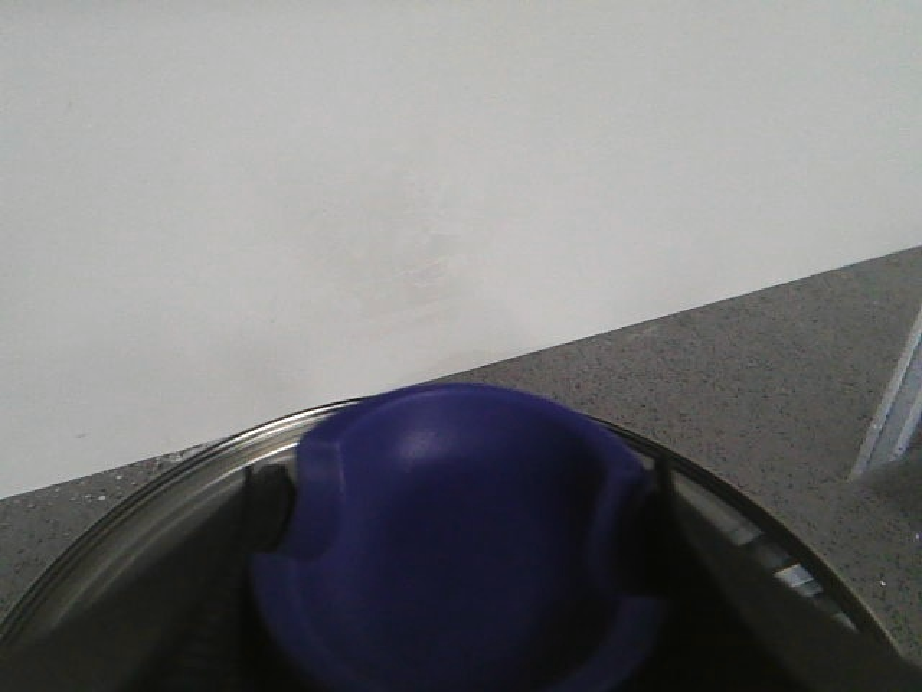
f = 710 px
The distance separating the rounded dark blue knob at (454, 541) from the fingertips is 0.4 cm.
